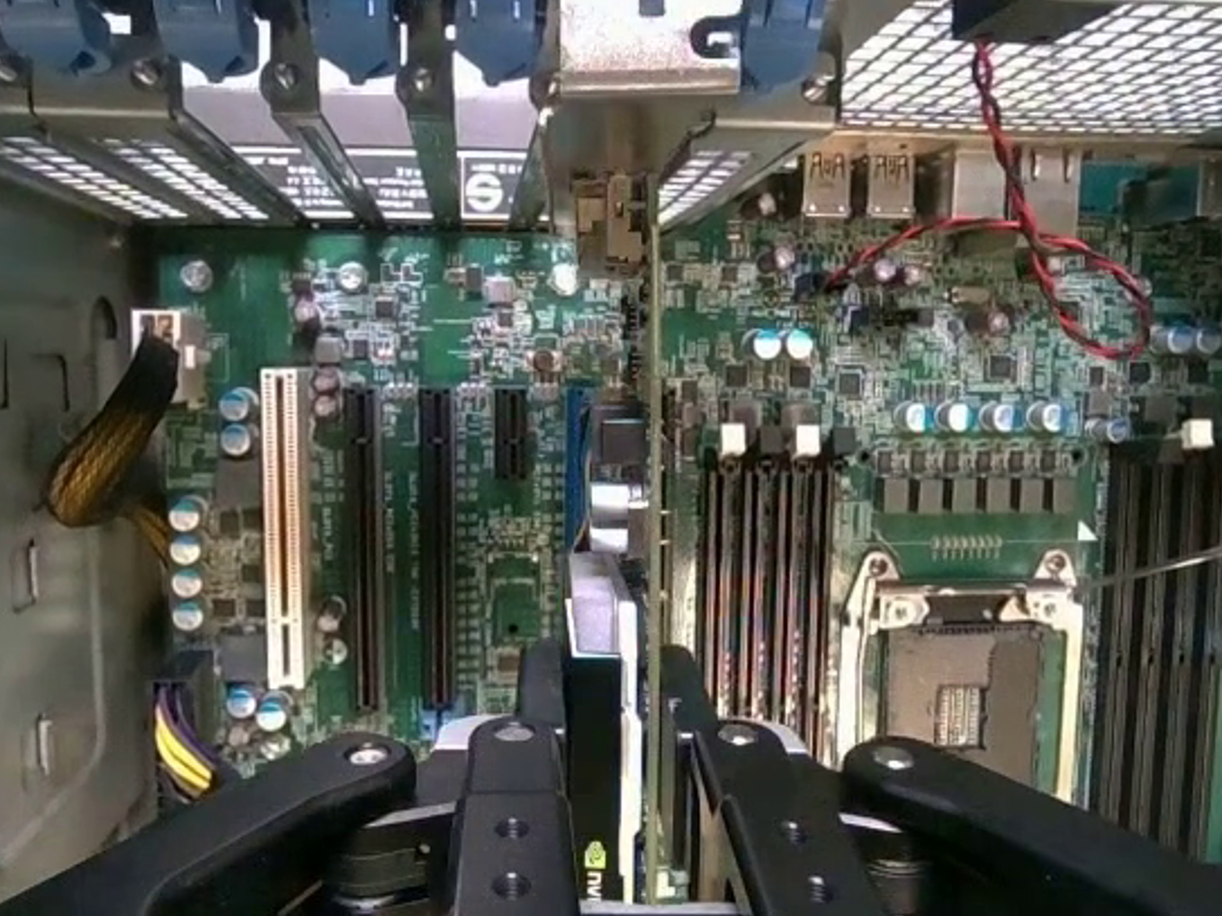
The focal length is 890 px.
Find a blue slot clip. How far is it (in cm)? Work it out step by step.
Location: (358, 10)
Opposite edges: (310, 26), (398, 18)
Size in pixels = sqrt((398 - 310)^2 + (26 - 18)^2) = 88 px
Real size ≈ 1.2 cm
Distance from the camera = focal length * real size / size in pixels = 890 * 1.2 / 88 = 12.1 cm
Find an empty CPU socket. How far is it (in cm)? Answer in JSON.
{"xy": [966, 685], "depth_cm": 26.5}
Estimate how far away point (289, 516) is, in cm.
23.5
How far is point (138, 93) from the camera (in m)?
0.13
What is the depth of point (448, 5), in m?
0.13
